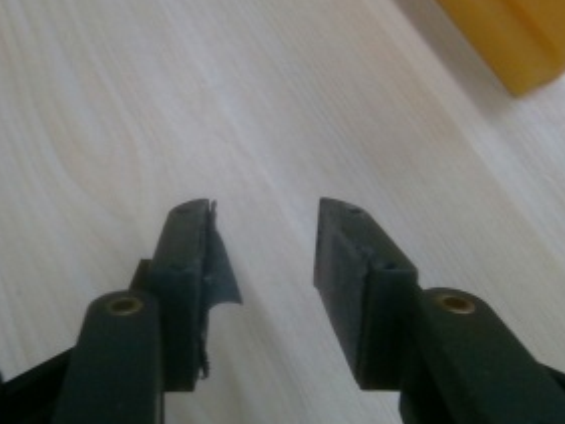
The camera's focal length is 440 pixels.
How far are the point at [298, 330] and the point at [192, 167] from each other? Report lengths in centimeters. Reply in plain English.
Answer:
Close to 6.6 cm.
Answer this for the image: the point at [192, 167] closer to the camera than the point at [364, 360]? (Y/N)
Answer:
N.
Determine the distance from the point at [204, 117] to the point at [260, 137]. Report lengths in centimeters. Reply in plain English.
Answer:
Around 2.2 cm.
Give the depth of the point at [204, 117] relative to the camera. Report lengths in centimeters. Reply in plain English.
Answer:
Its depth is about 16.0 cm.
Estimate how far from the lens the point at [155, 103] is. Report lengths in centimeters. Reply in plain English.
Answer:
Maybe 15.8 cm.
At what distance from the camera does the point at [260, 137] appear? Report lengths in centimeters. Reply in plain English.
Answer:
Its depth is about 16.2 cm.
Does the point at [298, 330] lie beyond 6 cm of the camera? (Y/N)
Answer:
Y.
